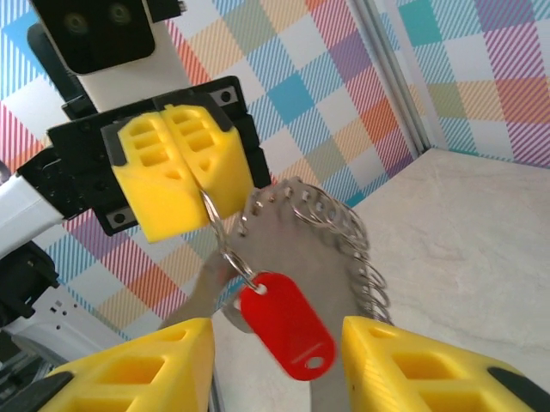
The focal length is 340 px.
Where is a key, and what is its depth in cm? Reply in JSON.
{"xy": [288, 326], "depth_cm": 12.3}
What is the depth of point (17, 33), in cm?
59.5
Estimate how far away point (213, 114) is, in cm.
14.8
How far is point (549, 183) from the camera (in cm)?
57.1
